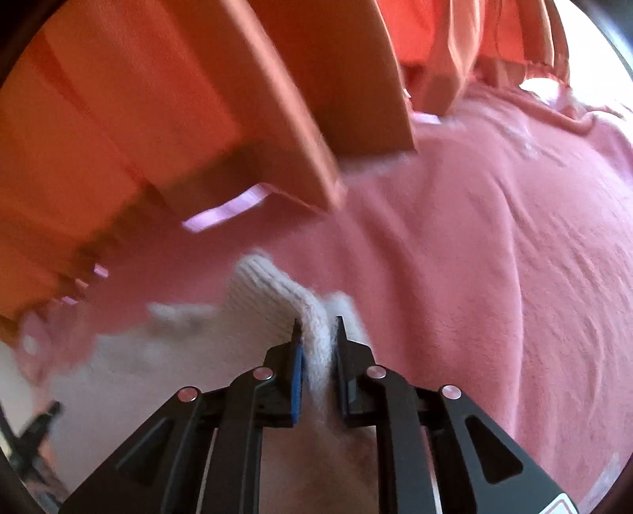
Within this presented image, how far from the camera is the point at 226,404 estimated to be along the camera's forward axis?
0.064 meters

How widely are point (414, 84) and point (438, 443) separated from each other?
435mm

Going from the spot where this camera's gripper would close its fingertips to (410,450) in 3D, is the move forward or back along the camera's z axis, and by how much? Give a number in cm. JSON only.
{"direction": "back", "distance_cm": 8.4}

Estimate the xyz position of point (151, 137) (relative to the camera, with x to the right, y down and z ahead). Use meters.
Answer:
(-0.215, -0.157, 0.232)

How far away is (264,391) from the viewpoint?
0.076 m

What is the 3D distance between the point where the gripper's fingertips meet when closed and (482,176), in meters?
0.246

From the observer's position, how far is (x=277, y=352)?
3.85 inches

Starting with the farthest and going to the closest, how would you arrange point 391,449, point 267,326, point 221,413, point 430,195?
1. point 430,195
2. point 267,326
3. point 221,413
4. point 391,449

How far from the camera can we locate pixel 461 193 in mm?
217

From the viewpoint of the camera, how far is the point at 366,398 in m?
0.073

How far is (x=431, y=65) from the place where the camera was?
26.6 cm

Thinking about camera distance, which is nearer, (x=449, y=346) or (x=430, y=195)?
(x=449, y=346)

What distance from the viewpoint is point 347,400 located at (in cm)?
7.3

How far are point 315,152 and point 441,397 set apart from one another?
224 mm

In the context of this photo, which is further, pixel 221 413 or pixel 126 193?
pixel 126 193

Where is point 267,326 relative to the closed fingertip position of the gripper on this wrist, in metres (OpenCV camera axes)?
(-0.033, 0.005, 0.018)

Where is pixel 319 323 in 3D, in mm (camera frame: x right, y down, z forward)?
(0, 31, 116)

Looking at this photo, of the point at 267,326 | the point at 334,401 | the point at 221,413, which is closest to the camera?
the point at 221,413

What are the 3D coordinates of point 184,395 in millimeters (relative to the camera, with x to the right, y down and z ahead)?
(-47, 48, 67)

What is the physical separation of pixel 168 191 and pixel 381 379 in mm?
357

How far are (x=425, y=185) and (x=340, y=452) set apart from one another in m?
0.248

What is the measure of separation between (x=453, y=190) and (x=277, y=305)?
8.20 inches

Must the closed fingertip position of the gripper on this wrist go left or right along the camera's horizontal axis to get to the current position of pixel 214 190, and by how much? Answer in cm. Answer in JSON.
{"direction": "left", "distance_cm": 15.1}

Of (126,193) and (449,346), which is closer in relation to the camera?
(449,346)

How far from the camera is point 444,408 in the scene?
0.200 feet

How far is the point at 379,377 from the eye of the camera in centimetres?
7.7
